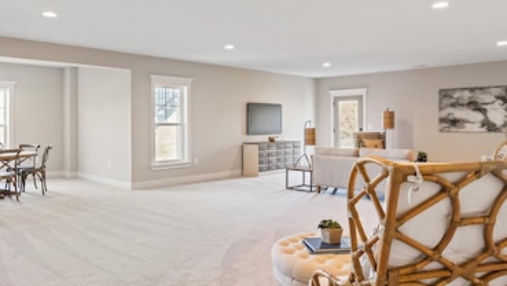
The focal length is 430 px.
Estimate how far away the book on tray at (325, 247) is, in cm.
294.7
